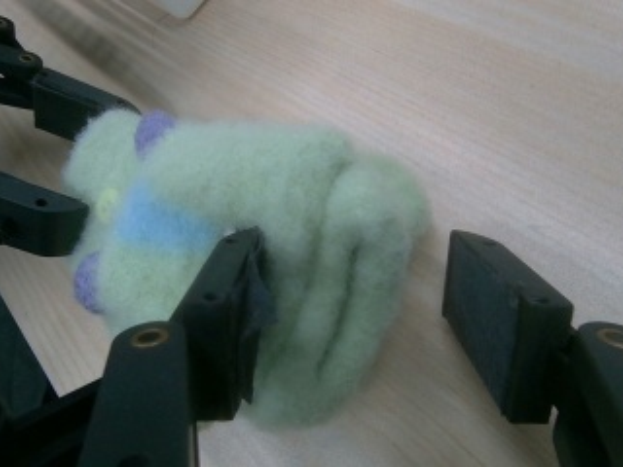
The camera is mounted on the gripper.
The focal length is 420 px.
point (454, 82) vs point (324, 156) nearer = point (324, 156)
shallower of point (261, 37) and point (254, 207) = point (254, 207)
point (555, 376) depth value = 7 centimeters
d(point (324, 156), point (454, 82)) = 7 centimeters
